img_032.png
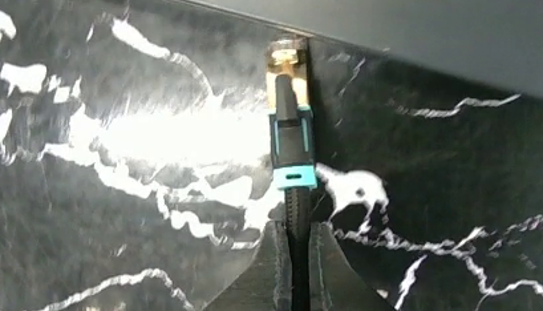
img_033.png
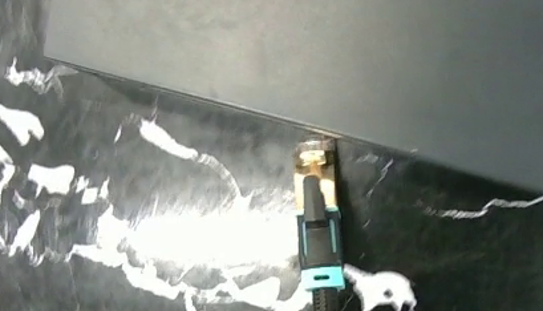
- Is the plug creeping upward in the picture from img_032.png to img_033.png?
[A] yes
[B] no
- [B] no
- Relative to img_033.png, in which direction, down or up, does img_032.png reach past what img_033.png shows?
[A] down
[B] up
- [A] down
